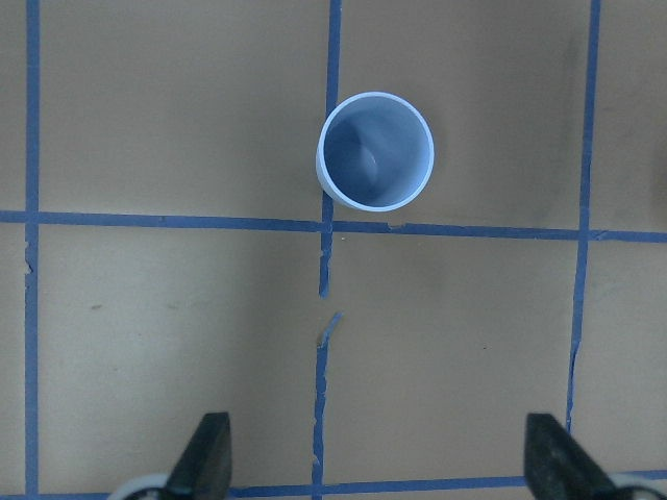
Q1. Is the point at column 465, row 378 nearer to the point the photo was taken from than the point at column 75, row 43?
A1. Nope

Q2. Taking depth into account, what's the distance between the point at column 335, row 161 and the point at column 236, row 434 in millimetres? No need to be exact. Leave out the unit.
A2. 253

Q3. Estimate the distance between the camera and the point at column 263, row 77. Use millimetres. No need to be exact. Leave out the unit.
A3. 407

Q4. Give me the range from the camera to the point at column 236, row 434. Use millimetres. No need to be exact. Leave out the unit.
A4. 421

